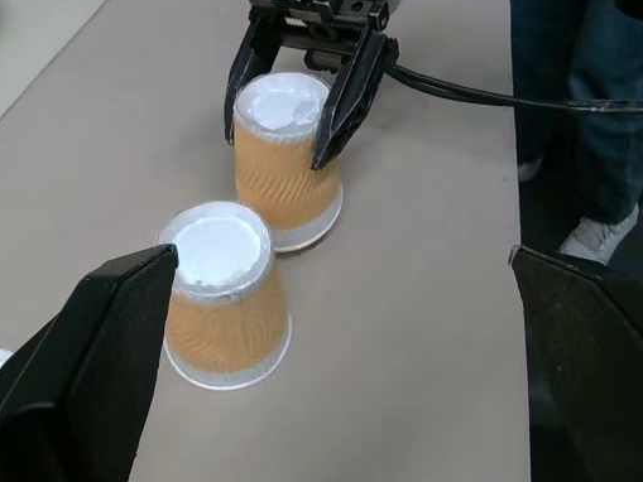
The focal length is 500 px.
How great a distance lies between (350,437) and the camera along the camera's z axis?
24.7cm

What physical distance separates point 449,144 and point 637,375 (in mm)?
325

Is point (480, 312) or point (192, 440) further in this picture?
point (480, 312)

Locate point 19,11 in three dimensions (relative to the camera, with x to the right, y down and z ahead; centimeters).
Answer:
(-28.3, -21.6, 44.5)

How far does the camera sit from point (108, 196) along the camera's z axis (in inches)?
12.90

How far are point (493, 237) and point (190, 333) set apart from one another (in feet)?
0.67

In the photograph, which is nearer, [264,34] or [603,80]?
[264,34]

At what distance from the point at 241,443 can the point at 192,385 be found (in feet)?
0.13

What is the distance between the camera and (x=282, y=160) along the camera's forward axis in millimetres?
251

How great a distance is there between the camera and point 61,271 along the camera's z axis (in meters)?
0.29

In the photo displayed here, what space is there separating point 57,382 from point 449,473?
223 mm

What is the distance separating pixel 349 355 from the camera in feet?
0.90

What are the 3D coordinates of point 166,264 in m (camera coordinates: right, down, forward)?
(-0.029, 0.004, 0.092)

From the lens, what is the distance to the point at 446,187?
13.76 inches

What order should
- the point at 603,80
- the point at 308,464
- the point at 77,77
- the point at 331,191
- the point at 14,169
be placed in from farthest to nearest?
the point at 603,80
the point at 77,77
the point at 14,169
the point at 331,191
the point at 308,464

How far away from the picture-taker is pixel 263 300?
0.22 m

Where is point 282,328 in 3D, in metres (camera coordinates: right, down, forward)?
(-0.021, 0.046, 0.259)

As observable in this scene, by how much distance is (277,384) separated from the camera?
261mm

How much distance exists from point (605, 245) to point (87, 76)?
3.746ft

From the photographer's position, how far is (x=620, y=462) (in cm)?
7.2

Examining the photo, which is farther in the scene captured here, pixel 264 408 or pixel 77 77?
pixel 77 77

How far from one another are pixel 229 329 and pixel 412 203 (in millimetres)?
170

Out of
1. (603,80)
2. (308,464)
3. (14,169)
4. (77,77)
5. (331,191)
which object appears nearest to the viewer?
(308,464)
